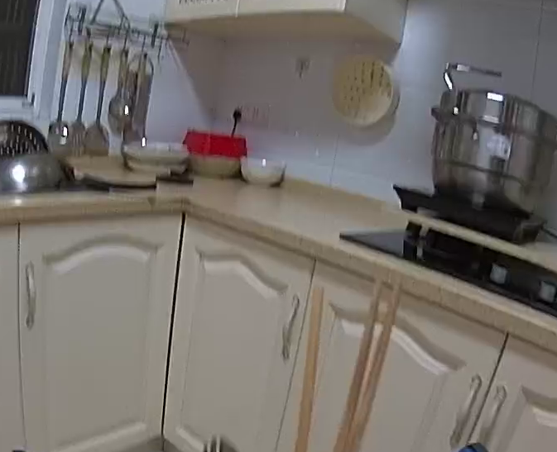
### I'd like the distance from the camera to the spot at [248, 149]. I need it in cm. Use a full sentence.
By my estimate, the spot at [248, 149] is 187 centimetres from the camera.

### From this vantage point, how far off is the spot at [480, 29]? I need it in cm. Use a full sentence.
The spot at [480, 29] sits 130 centimetres from the camera.

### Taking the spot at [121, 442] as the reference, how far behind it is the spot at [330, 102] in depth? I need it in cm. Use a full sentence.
The distance from the camera to the spot at [330, 102] minus the distance to the spot at [121, 442] comes out to 39 centimetres.

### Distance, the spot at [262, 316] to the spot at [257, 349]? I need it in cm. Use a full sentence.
The estimated distance from the spot at [257, 349] to the spot at [262, 316] is 8 centimetres.

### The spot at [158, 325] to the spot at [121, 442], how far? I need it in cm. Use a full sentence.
The distance separating the spot at [158, 325] and the spot at [121, 442] is roughly 35 centimetres.

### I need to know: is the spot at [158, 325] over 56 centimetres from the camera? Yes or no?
Yes.

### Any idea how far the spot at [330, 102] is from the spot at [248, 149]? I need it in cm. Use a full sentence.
Taking depth into account, the spot at [330, 102] and the spot at [248, 149] are 39 centimetres apart.

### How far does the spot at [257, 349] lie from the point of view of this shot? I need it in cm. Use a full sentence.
Looking through the camera, the spot at [257, 349] is about 111 centimetres away.

